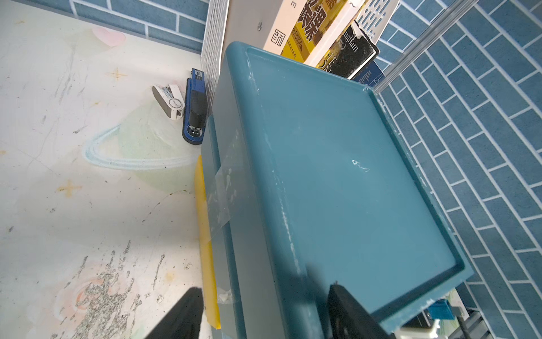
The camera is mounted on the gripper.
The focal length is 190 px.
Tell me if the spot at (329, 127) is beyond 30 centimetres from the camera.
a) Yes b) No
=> b
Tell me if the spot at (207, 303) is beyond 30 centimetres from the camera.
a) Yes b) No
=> b
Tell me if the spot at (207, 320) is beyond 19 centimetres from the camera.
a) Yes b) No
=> a
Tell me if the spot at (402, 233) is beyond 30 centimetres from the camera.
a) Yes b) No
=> b
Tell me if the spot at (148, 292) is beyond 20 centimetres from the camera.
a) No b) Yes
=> b
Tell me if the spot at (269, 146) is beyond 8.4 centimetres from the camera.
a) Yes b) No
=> a
